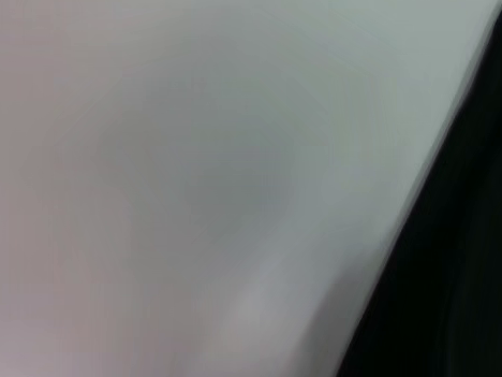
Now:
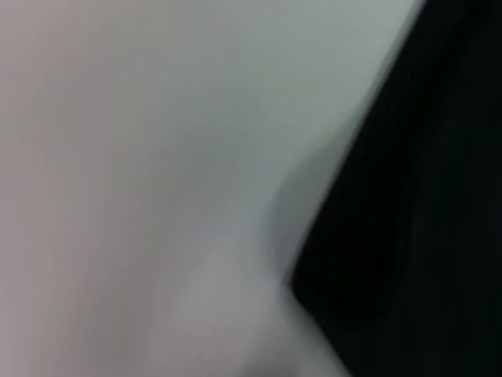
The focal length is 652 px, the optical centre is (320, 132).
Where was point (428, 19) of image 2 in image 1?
[456, 138]
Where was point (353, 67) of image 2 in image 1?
[386, 188]
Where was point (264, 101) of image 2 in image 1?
[304, 228]
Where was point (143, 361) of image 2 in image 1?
out of view
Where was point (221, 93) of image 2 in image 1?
[265, 225]
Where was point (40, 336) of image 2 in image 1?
out of view
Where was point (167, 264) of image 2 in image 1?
out of view
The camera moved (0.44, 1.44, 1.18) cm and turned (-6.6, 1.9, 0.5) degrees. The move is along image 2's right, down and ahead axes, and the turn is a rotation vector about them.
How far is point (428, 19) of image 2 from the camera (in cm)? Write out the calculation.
In image 1: (456, 138)
Lens distortion: small
Corrected for the turn = (456, 138) rotated by (6.6, -1.9, -0.5) degrees = (434, 62)
Shift in y = 62 − 19 = 43 px
Pixels from centre = 62 − 132 = -70 px
Depth = (focal length × move down − pixels from centre × move ahead) ÷ shift = (652 × 1.44 − (-70) × 1.18) ÷ 43 = (938.88 − (-82.6)) ÷ 43 = 1021.48 ÷ 43 = 23.8 cm
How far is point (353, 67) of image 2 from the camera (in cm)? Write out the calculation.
In image 1: (386, 188)
Lens distortion: small
Corrected for the turn = (386, 188) rotated by (6.6, -1.9, -0.5) degrees = (364, 112)
Shift in y = 112 − 67 = 45 px
Pixels from centre = 112 − 132 = -20 px
Depth = (focal length × move down − pixels from centre × move ahead) ÷ shift = (652 × 1.44 − (-20) × 1.18) ÷ 45 = (938.88 − (-23.6)) ÷ 45 = 962.48 ÷ 45 = 21.4 cm
